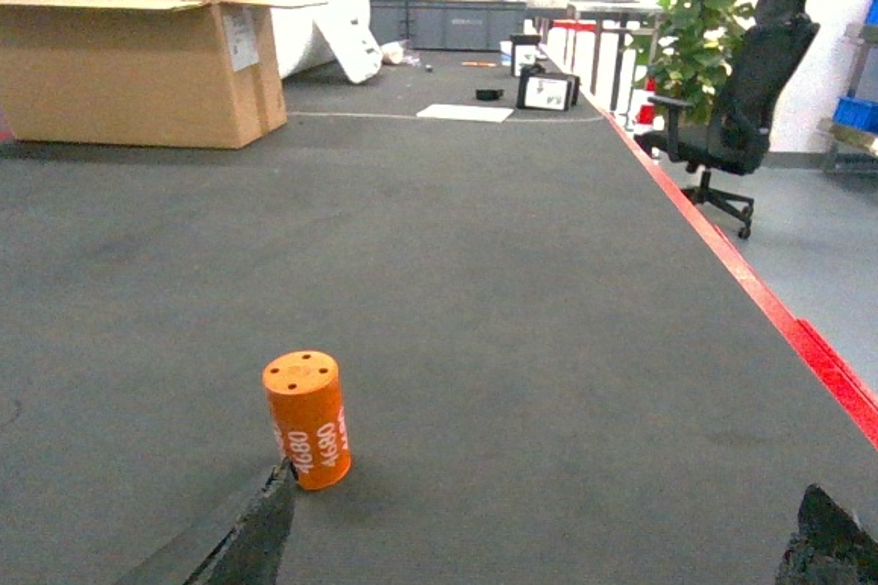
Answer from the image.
Operator: If a robot mixed up left and right and fetched what it thought was the right one of the orange cap at pixel 310,419 and the red strip in this image, which would it bring, the orange cap at pixel 310,419 or the red strip?
Robot: The orange cap
Operator: If the image were rotated 180 degrees in its own plane, which side of the orange cap at pixel 310,419 would the red strip be on, right or left?
Robot: Left
Operator: With equal real widths, which would appear wider in the image: the orange cap at pixel 310,419 or the red strip?
Robot: The orange cap
Operator: If the orange cap at pixel 310,419 and the red strip were towed in a line straight toward the camera, would the red strip be in front?
Robot: No
